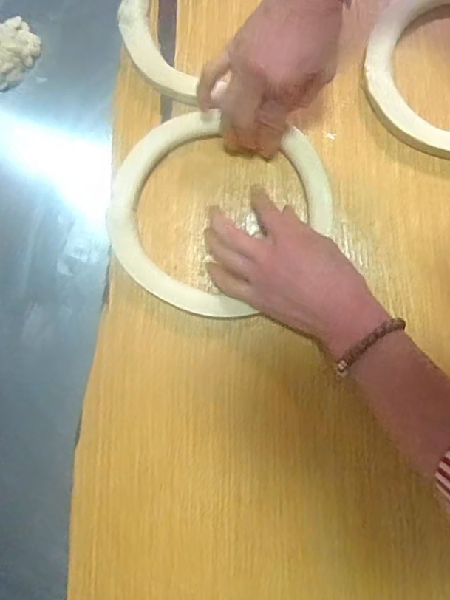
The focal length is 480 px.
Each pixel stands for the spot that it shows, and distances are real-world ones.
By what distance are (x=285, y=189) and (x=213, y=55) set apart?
174mm

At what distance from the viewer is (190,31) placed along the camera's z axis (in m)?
0.470

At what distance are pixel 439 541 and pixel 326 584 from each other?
100mm

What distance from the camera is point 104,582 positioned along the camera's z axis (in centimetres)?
41.5

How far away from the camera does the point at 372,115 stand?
0.438 meters

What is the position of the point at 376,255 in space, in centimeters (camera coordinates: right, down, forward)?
(13.8, -4.1, 43.0)

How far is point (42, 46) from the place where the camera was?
18.29 inches

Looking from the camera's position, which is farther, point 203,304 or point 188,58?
point 188,58

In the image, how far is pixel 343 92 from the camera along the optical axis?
445mm

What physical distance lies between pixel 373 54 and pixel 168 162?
219 millimetres

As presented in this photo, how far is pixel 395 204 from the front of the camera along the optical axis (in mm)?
431

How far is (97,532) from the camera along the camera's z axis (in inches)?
16.56

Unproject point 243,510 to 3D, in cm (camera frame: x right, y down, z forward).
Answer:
(1.6, 18.1, 43.5)

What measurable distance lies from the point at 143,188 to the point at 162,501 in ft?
0.904

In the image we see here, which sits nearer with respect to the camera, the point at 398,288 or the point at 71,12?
the point at 398,288

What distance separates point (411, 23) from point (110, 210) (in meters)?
0.341

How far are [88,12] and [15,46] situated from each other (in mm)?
83

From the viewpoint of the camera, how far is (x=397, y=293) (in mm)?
424

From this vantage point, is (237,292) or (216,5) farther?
(216,5)

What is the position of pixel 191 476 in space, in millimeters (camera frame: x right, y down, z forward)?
(-29, 152, 436)

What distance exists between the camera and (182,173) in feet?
1.455
